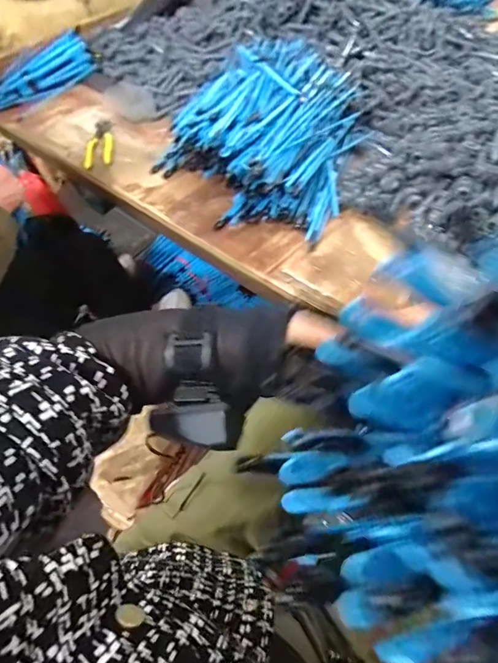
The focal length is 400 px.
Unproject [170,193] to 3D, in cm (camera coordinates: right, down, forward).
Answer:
(-13.9, -24.3, 71.2)

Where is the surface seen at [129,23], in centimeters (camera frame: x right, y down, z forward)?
(-32.9, -84.7, 110.9)

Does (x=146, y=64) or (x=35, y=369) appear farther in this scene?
(x=146, y=64)

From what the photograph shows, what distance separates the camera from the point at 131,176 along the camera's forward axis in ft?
2.534

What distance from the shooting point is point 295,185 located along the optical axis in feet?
1.997

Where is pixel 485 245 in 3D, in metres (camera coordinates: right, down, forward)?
(0.305, -0.111, 0.521)

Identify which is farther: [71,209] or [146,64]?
[71,209]

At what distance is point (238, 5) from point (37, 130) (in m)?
0.568

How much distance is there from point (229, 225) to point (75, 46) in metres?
0.810

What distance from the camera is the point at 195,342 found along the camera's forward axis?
0.938ft

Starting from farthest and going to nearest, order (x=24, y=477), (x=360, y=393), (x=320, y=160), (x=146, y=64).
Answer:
1. (x=146, y=64)
2. (x=320, y=160)
3. (x=24, y=477)
4. (x=360, y=393)

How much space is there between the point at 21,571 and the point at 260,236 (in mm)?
529

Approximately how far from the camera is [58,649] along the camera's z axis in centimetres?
17.8

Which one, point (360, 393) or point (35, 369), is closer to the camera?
point (360, 393)

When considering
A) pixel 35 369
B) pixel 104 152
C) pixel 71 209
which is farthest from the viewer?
pixel 71 209

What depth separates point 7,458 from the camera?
212 millimetres

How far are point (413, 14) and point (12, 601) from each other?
1.142 meters

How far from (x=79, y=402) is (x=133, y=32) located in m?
1.200

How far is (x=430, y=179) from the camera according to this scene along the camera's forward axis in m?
0.612

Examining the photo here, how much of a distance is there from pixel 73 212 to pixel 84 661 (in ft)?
5.528

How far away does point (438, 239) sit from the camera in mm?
546

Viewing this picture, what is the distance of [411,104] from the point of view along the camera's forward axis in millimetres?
714

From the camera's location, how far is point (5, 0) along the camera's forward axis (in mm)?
1818
